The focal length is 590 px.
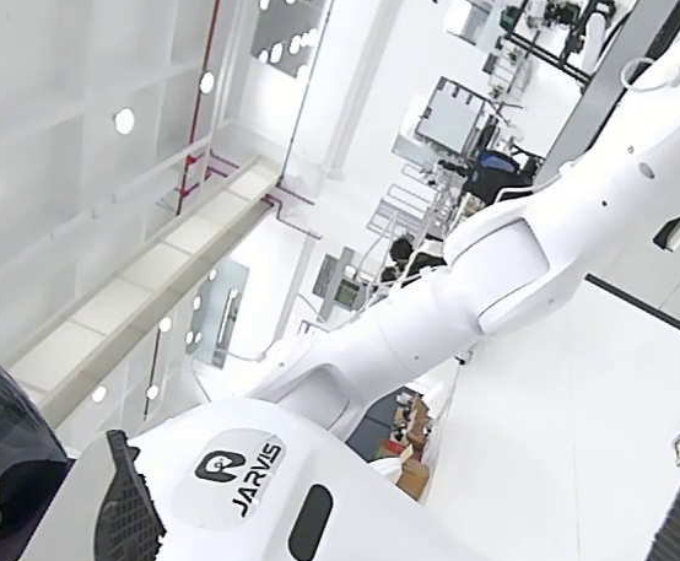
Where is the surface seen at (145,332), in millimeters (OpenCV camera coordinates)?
(-1698, 481, 5414)

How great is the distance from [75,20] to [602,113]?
4.793 m

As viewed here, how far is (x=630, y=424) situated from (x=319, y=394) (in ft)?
9.503

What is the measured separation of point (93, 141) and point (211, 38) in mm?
1672

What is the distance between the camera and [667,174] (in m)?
0.418

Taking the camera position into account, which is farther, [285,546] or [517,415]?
[517,415]

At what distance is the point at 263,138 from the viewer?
22.100ft

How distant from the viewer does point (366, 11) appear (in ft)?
18.732

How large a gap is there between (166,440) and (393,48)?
224.93 inches

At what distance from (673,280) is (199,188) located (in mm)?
6190

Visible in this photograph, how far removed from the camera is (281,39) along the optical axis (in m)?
6.323

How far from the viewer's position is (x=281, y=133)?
663.7 centimetres

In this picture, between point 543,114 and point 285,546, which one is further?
point 543,114

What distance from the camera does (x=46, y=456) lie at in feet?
1.671

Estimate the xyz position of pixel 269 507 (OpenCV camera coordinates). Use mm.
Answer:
(-54, 157, 400)

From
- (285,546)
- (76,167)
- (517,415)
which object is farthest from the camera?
(76,167)

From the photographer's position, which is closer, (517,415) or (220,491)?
(220,491)

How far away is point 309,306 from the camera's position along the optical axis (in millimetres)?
6238

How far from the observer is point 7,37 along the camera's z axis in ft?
14.682

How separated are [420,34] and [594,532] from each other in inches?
176.11

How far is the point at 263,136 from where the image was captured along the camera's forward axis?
6729mm

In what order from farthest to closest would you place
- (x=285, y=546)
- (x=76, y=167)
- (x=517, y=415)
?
(x=76, y=167) > (x=517, y=415) > (x=285, y=546)

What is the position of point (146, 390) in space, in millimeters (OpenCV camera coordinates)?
(-1981, 1144, 6214)
